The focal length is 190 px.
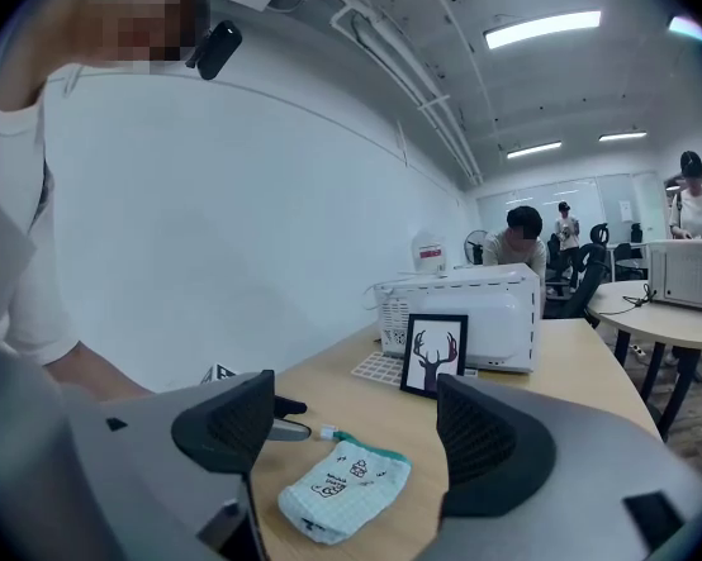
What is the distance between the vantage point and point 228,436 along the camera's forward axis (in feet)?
0.159

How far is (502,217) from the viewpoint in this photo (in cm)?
410.9

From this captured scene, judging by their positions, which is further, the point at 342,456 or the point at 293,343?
the point at 293,343

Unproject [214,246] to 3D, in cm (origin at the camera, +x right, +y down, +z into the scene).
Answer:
(-52.6, -13.2, 64.2)

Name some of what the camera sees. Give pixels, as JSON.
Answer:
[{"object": "pouch", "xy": [342, 490]}]

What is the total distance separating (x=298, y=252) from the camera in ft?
3.031

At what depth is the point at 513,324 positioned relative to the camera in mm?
361

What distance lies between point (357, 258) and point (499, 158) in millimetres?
5291

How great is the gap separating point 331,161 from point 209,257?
37.19 inches

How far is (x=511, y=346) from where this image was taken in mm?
367

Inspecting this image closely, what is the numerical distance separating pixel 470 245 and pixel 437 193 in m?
1.874

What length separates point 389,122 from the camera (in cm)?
181.6

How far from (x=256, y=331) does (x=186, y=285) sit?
327 mm

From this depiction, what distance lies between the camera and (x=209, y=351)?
595mm

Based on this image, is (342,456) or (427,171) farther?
(427,171)

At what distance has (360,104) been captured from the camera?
1.438m

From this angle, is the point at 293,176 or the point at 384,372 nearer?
the point at 384,372

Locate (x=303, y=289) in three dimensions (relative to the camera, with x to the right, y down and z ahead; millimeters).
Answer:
(-236, 44, 932)
